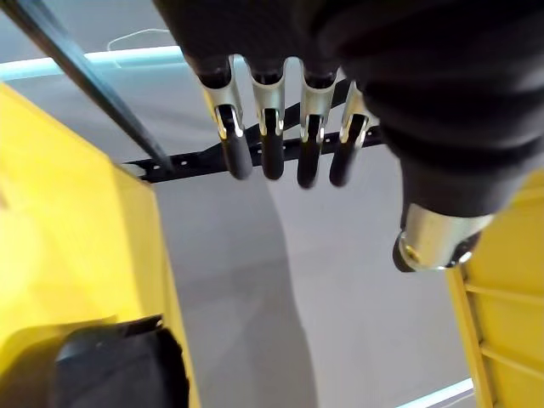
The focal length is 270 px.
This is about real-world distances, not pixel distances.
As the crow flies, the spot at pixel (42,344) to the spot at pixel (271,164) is 8.3 inches.
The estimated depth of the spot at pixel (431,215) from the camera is 2.9 inches.
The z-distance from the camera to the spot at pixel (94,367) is 8.9 inches.
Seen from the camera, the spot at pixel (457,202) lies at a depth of 2.5 inches.
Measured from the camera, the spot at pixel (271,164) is 6.2 inches away.
